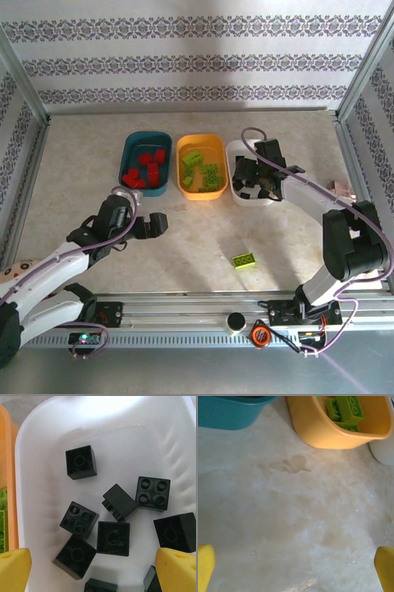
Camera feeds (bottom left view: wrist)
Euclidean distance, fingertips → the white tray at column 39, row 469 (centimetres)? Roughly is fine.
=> The white tray at column 39, row 469 is 13 centimetres away.
